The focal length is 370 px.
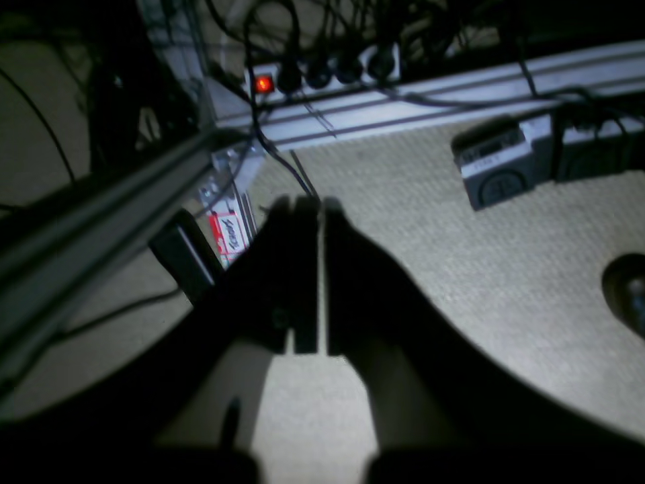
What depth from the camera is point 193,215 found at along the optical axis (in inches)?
25.46

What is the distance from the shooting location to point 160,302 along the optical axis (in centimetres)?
89.0

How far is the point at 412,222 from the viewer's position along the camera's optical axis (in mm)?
703

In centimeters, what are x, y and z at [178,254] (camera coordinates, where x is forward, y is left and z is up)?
(68.5, 27.1, -2.4)

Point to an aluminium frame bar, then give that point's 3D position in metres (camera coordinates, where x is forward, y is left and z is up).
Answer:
(52,243), at (0.252, 0.189, -0.001)

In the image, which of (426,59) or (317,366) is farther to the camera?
(317,366)

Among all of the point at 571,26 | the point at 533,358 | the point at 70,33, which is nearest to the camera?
the point at 571,26

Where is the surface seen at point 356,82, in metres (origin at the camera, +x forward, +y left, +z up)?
(0.558, -0.051, 0.241)

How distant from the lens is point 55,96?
715 mm

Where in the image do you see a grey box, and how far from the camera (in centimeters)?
[500, 167], 60.9 centimeters

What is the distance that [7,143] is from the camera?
0.768 m

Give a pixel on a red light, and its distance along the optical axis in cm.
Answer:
(264, 84), 58.1 cm

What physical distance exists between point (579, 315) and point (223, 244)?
74.4 centimetres

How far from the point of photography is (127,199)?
1.129 ft

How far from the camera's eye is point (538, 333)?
805 mm

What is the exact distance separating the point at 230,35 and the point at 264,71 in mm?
77

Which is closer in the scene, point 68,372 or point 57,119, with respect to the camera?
point 57,119

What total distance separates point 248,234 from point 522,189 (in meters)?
0.482

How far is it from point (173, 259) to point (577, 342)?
2.845ft

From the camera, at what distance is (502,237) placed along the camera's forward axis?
70.7cm
